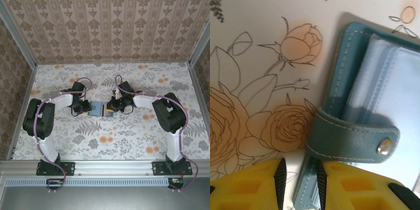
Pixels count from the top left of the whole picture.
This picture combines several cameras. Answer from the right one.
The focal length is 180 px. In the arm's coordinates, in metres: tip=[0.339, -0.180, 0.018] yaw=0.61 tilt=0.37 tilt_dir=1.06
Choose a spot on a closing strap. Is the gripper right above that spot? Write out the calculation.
Closing strap: at (353, 139)
Spot straight below the gripper: (300, 164)
Gap right in the image ~ 0.020 m
Gap up in the image ~ 0.020 m
Image right, in the arm's axes = (cos(yaw), sin(yaw)) = (cos(0.61), sin(0.61)) = (0.820, 0.573)
Image up, in the arm's axes = (-sin(yaw), cos(yaw)) = (-0.573, 0.820)
Move = gap right * image right + gap up * image up = 0.020 * (0.820, 0.573) + 0.020 * (-0.573, 0.820) = (0.005, 0.028) m
Target = tip + move = (0.339, -0.180) + (0.005, 0.028) = (0.344, -0.152) m
Distance to move = sqrt(0.005**2 + 0.028**2) = 0.028 m
Lined up (within 0.02 m)? 0.028 >= 0.02, so no
